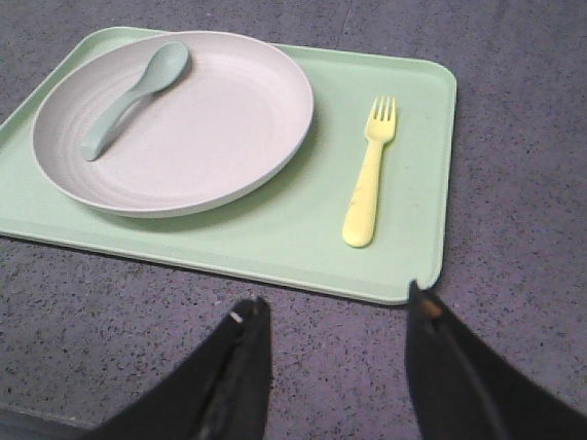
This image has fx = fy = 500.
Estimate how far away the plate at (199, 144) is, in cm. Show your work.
Actual span ~ 22.0 cm
Edge pixels: (33, 150), (313, 99)
Span in the image = sqrt((313 - 33)**2 + (150 - 99)**2) = 285 px
Distance from the camera = focal length * actual span / span in the image = 500 * 22.0 / 285 = 38.6 cm
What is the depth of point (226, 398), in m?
0.079
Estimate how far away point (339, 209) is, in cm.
38.2
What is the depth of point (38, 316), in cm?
33.1
